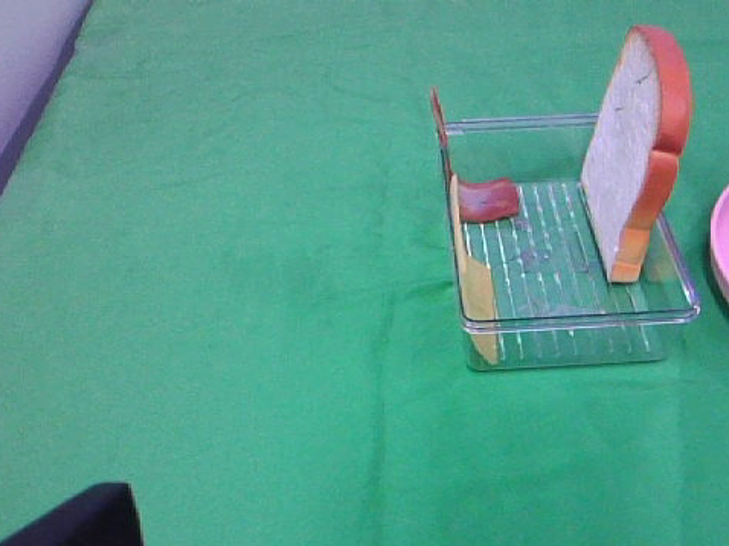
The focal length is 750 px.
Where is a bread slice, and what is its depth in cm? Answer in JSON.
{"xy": [630, 168], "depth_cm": 44.4}
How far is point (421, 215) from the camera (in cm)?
53.5
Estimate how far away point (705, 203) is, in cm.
54.5
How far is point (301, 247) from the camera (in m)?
0.51
